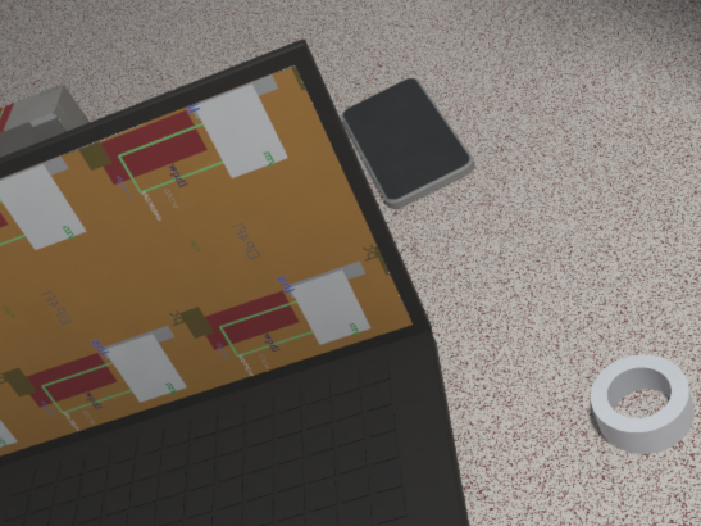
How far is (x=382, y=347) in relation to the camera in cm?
59.6

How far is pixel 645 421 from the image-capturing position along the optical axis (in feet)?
1.583

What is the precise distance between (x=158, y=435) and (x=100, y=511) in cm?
5.7

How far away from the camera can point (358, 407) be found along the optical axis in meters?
0.568

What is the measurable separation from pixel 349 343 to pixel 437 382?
2.57 inches

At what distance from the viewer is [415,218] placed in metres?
0.689

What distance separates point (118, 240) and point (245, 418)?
13.6 centimetres

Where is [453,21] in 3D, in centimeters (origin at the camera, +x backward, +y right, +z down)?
(-86.1, 9.1, -21.5)

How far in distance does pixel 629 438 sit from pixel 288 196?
0.723 feet

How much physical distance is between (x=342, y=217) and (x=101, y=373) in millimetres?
190

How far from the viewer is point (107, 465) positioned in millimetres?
612

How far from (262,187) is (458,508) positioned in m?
0.201

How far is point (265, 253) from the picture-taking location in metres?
0.558

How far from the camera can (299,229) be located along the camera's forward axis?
21.63 inches

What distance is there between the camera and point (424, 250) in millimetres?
662

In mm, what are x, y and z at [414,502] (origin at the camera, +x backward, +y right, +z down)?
(-509, 34, 126)

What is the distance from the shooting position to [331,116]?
511mm

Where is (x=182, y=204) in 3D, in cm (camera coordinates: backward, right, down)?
(-54.0, -9.4, -3.3)
